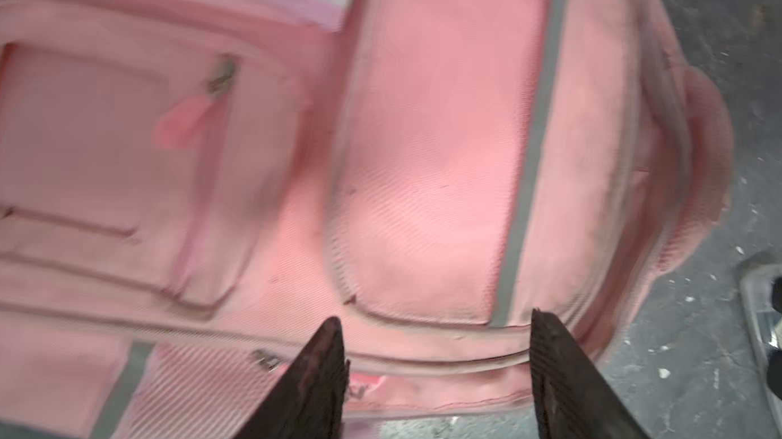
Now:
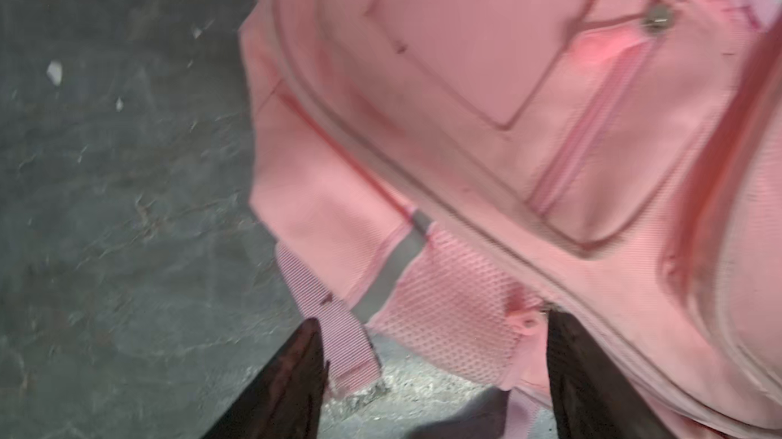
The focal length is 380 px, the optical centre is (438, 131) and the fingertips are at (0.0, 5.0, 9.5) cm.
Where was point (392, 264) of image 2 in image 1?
[126, 380]
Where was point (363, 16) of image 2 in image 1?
out of view
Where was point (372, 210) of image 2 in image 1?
[86, 344]
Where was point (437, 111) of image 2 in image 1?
[57, 250]
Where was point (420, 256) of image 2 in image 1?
[151, 359]
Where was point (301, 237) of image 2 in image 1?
[15, 404]
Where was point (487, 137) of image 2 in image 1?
[117, 249]
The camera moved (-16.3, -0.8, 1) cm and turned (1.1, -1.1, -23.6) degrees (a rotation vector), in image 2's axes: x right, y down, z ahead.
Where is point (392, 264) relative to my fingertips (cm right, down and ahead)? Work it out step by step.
In image 1: (126, 380)
Lens distortion: small
Corrected for the turn = (126, 380) rotated by (-1.1, 1.1, 23.6) degrees = (61, 242)
Parallax in x = 61 - 392 = -331 px
Pixels from centre = 61 - 438 = -377 px
Depth = (focal length * move right - pixels from centre * move ahead) / parallax = (380 * (-16.3) - (-377) * 1) / (-331) = (-6194 - (-377)) / (-331) = -5817 / (-331) = 17.6 cm
Right of the camera: about -2.1 cm
Down from the camera: about 5.8 cm
From the fingertips = (right, down, depth) - fingertips = (-2.1, 5.8, 17.6) - (0.0, 5.0, 9.5) = (-2.1, 0.8, 8.1) cm
Is that point where the fingertips would close? no
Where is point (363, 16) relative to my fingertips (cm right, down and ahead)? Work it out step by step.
In image 1: out of view, so can't triangulate
Depth by eye: about 16.0 cm
Right of the camera: about -3.2 cm
Down from the camera: about -4.6 cm
From the fingertips = (right, down, depth) - fingertips = (-3.2, -4.6, 16.0) - (0.0, 5.0, 9.5) = (-3.2, -9.6, 6.5) cm
Is that point where the fingertips would close? no
